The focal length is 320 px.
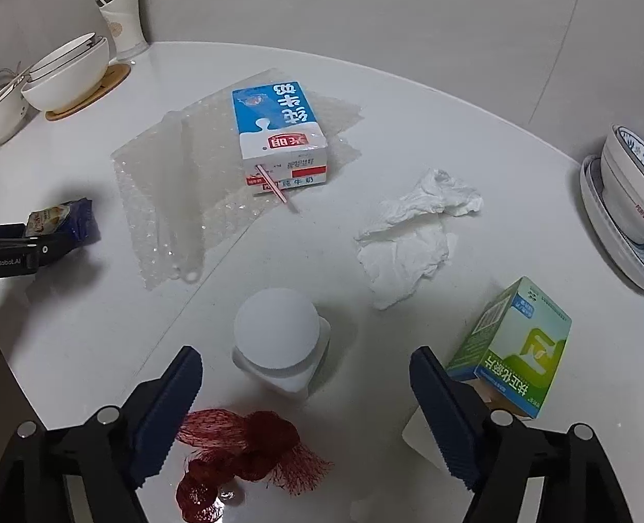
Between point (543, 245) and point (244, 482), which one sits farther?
point (543, 245)

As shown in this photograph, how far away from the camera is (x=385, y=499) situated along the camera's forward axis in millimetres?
141

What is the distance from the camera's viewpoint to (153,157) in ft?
0.898

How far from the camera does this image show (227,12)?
0.394 meters

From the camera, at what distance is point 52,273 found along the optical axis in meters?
0.209

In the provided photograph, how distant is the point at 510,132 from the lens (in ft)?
1.071

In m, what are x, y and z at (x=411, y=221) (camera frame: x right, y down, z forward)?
(0.060, -0.027, 0.205)

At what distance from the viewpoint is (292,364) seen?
0.119 m

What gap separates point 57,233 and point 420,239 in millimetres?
284

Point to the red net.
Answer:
(244, 455)

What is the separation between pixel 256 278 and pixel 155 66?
18.83 inches

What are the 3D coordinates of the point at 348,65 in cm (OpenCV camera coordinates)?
(4.0, -27.9, 39.0)

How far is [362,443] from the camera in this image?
0.159 metres

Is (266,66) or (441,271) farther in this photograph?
(266,66)

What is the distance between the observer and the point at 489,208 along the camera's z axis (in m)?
0.256

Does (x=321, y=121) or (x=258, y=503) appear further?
(x=321, y=121)

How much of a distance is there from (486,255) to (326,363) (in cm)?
15.0
